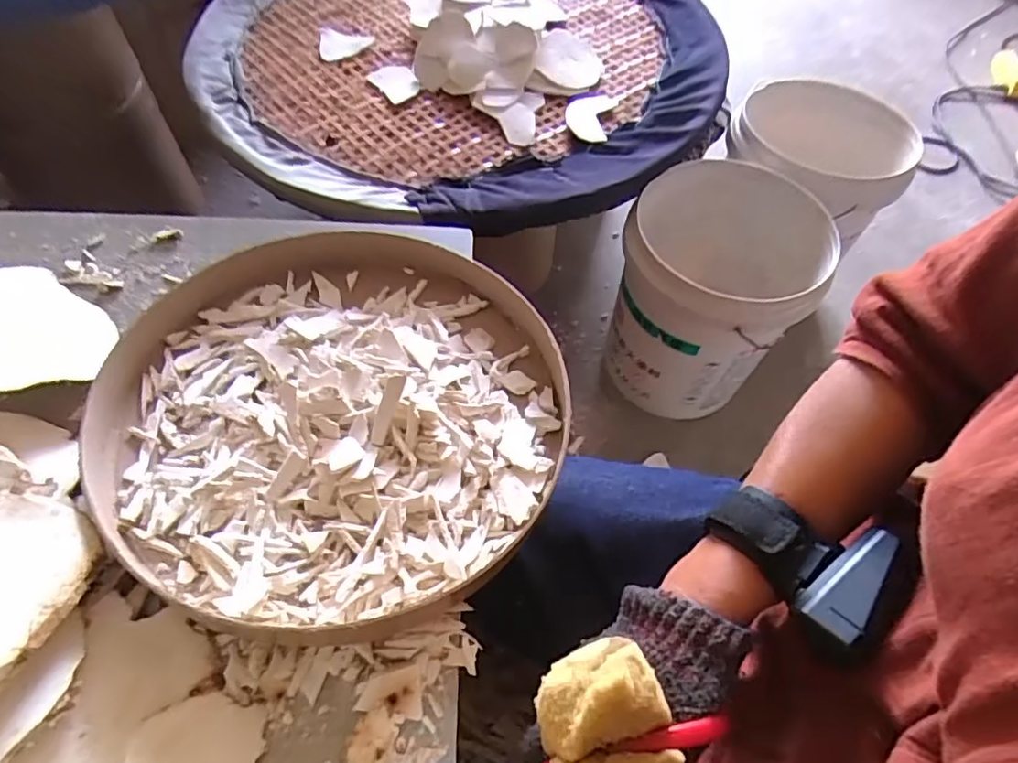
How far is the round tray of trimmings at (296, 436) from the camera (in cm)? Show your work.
Edges: (78, 430), (570, 430)
Physical size ≈ 34.3 cm
Size in pixels = 570 - 78 = 492 px
Focal length ≈ 590 px
Distance from the camera = focal length * physical size / size in pixels = 590 * 34.3 / 492 = 41.1 cm
